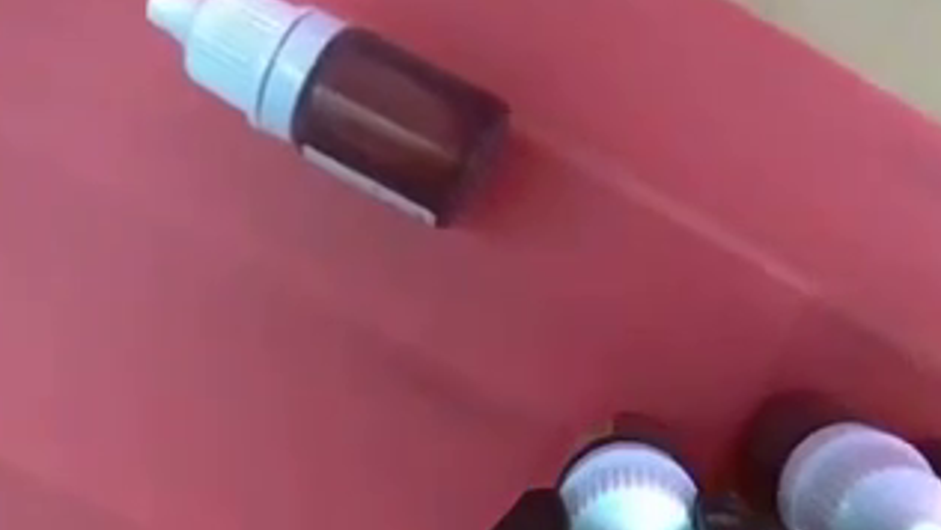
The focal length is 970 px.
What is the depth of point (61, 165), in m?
0.14
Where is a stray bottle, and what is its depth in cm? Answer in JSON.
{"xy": [385, 120], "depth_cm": 12.4}
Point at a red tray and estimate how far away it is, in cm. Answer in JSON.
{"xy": [67, 415], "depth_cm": 14.5}
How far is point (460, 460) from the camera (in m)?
0.15
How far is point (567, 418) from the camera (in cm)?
14.5
